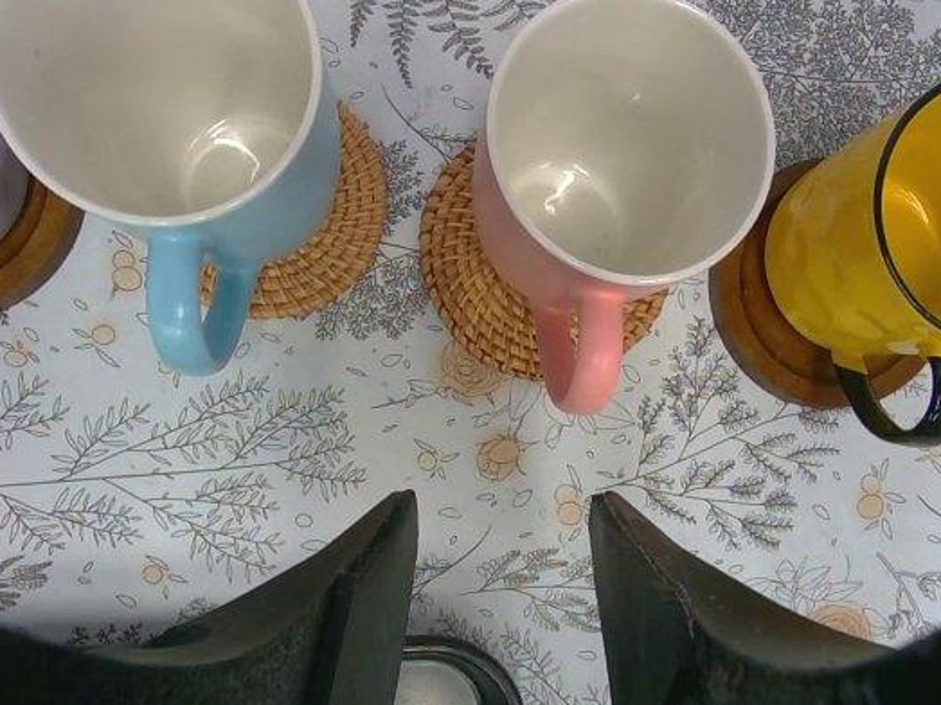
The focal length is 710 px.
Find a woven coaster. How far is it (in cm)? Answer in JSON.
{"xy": [306, 279], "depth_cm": 27.9}
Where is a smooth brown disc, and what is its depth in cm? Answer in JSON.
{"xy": [794, 369], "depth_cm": 30.0}
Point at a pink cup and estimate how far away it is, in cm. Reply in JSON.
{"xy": [627, 148], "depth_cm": 25.7}
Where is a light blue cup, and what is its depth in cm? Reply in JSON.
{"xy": [170, 107], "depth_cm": 24.4}
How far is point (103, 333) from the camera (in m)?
0.28
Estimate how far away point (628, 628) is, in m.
0.10
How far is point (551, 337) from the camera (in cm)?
24.4
